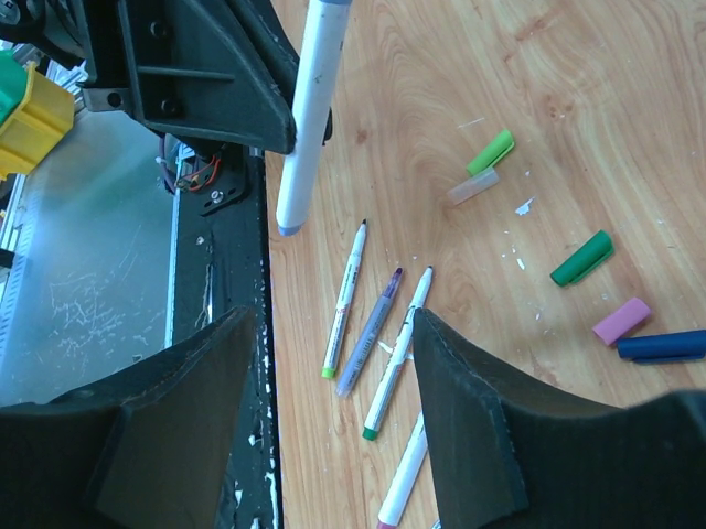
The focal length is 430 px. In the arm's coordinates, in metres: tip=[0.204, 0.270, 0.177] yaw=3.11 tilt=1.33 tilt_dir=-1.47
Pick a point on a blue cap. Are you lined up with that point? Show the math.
Blue cap: at (680, 346)
Where the gripper would land if lowered vertically: (456, 384)
Error right in the image ≈ 0.125 m
Error up in the image ≈ 0.009 m
Image right, in the arm's axes = (cos(yaw), sin(yaw)) = (cos(3.11), sin(3.11)) = (-1.000, 0.032)
Image up, in the arm's axes = (-sin(yaw), cos(yaw)) = (-0.032, -1.000)
Move = error right × image right + error up × image up = 0.125 × (-1.000, 0.032) + 0.009 × (-0.032, -1.000) = (-0.125, -0.005) m
Target = tip + move = (0.204, 0.270) + (-0.125, -0.005) = (0.079, 0.265) m
Length of the move = √((-0.125)² + (-0.005)²) = 0.125 m
Lined up (within 0.02 m)? 0.125 ≥ 0.02, so no
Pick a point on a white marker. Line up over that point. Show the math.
White marker: at (327, 17)
Where the gripper would land if lowered vertically: (456, 384)
Error right in the image ≈ 0.027 m (measured parallel to the ground, though from here the point appears left of the landing spot)
Error up in the image ≈ 0.074 m
Image right, in the arm's axes = (cos(yaw), sin(yaw)) = (cos(3.11), sin(3.11)) = (-1.000, 0.032)
Image up, in the arm's axes = (-sin(yaw), cos(yaw)) = (-0.032, -1.000)
Move = error right × image right + error up × image up = 0.027 × (-1.000, 0.032) + 0.074 × (-0.032, -1.000) = (-0.029, -0.073) m
Target = tip + move = (0.204, 0.270) + (-0.029, -0.073) = (0.175, 0.197) m
Length of the move = √((-0.029)² + (-0.073)²) = 0.079 m
Already lined up (within 0.02 m)? 0.079 ≥ 0.02, so no
